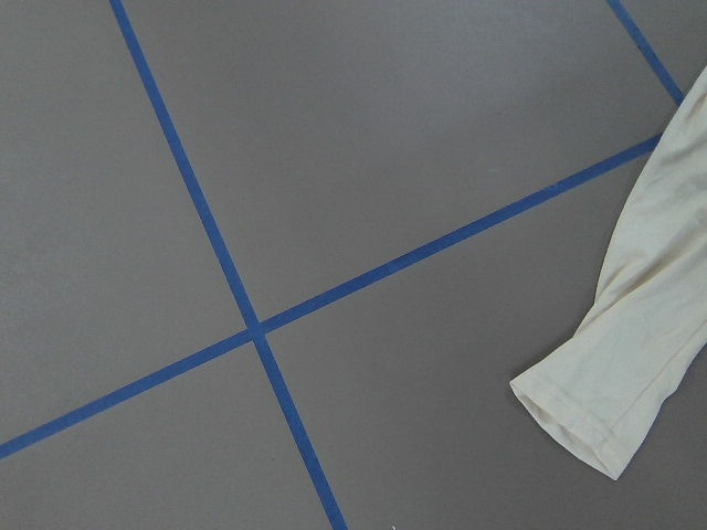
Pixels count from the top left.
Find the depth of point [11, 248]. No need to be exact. I'd estimate 42 cm.
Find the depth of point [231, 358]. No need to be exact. I'd estimate 39 cm.
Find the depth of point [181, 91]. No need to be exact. I'd estimate 44 cm.
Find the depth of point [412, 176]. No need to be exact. I'd estimate 42 cm.
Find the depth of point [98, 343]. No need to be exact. I'd estimate 40 cm.
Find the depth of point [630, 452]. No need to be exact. I'd estimate 37 cm.
